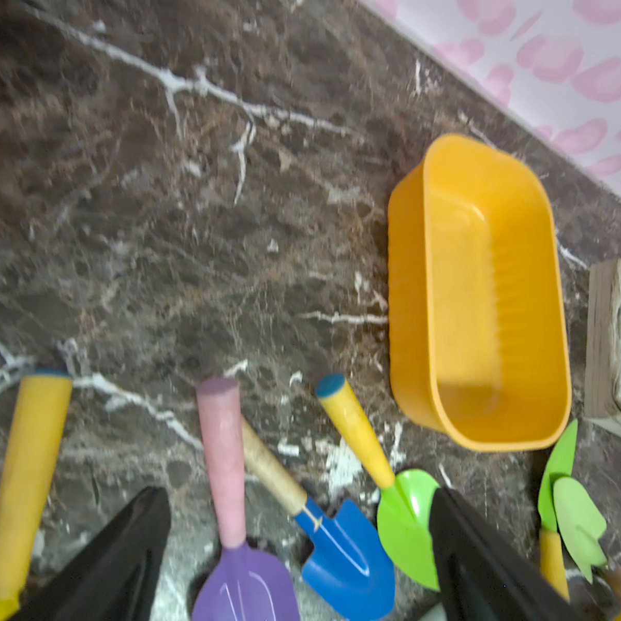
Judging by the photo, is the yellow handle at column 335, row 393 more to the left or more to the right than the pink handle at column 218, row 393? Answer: Right.
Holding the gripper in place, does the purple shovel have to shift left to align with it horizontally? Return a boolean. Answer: False
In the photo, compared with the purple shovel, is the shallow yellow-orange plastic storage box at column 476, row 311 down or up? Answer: Up.
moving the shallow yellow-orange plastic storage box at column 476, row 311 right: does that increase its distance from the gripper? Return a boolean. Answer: True
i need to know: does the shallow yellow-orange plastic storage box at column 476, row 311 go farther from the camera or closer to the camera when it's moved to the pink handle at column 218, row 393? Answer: Closer.
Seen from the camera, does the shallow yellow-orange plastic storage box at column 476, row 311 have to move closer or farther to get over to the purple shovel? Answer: Closer.
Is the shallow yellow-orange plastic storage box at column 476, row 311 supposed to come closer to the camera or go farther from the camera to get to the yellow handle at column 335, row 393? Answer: Closer.
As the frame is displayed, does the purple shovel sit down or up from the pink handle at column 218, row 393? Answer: Down.
